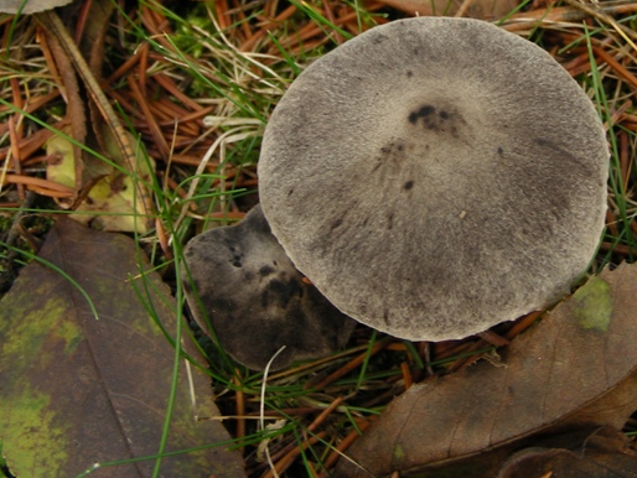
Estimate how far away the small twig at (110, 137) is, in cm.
29.2
